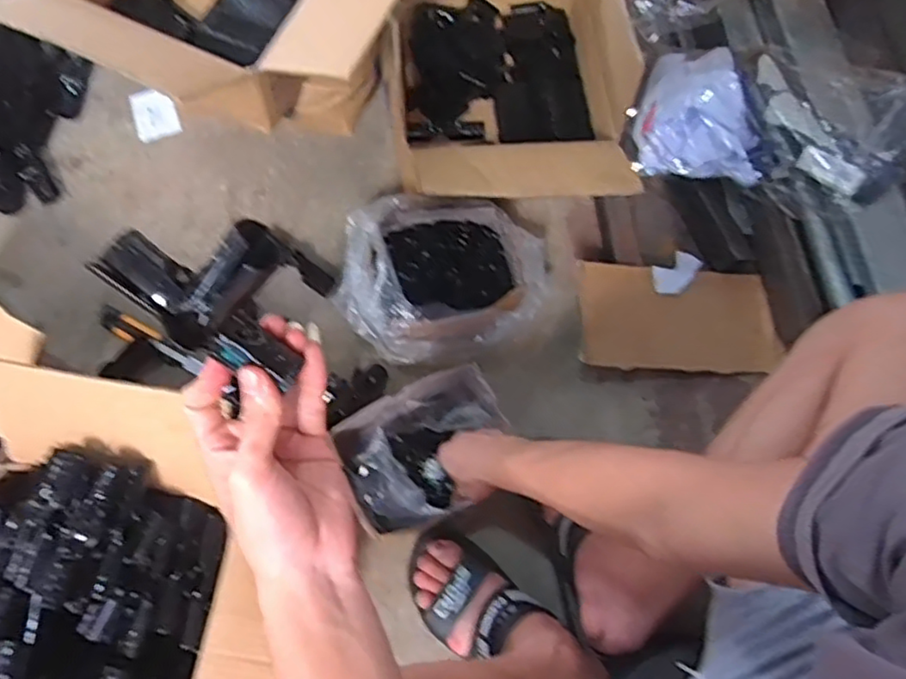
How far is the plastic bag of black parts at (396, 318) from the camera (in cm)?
87.0
